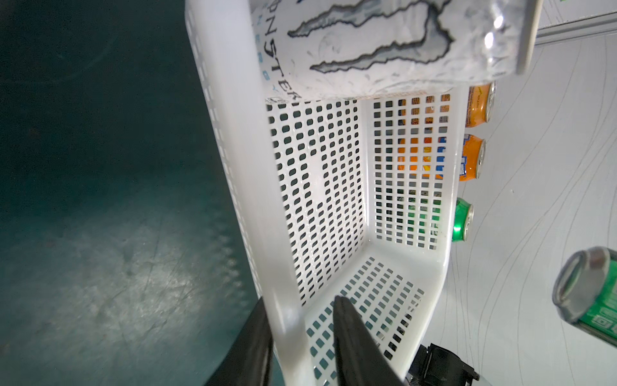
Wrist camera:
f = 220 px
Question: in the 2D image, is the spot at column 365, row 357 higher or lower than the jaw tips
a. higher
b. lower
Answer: b. lower

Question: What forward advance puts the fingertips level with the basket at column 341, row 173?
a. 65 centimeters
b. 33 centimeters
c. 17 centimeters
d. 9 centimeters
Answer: c. 17 centimeters

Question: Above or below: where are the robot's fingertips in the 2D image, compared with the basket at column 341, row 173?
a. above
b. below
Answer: b. below

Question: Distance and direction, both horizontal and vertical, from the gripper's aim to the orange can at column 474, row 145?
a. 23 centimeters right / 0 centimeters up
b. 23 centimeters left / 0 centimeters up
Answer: a. 23 centimeters right / 0 centimeters up

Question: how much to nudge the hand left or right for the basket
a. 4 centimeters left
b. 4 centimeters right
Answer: b. 4 centimeters right

